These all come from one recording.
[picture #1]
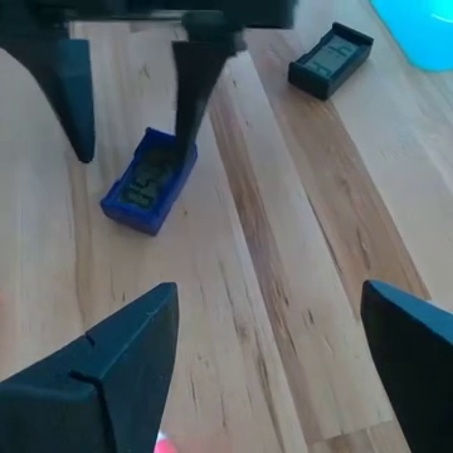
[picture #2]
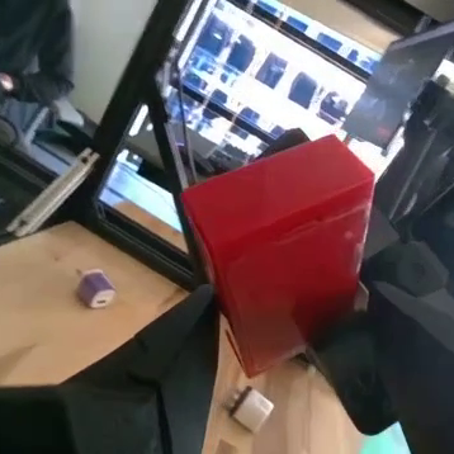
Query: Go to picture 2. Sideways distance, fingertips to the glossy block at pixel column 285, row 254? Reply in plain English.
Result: With respect to the gripper tips, the lateral displacement of the glossy block at pixel column 285, row 254 is 6 millimeters to the left.
